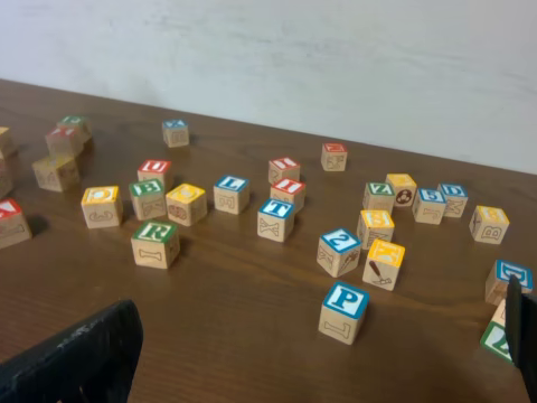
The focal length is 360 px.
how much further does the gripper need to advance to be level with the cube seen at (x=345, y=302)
approx. 14.7 cm
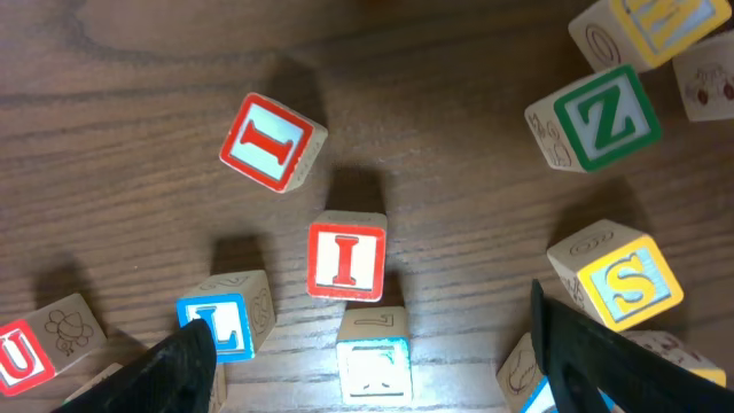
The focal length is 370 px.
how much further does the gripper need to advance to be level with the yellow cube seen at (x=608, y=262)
approx. 4.6 cm
